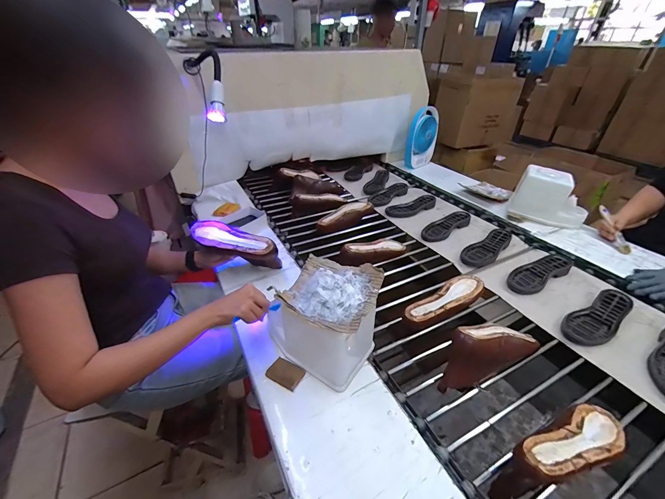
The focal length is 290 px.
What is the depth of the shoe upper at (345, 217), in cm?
116.3
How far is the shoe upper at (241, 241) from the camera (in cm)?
81.9
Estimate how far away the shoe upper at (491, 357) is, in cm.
65.2
